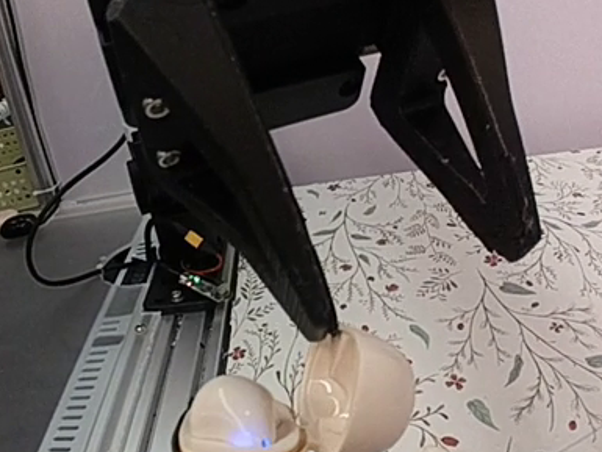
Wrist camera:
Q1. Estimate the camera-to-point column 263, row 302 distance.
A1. 0.479 meters

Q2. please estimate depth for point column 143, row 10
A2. 0.099 meters

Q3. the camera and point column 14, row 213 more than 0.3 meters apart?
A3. yes

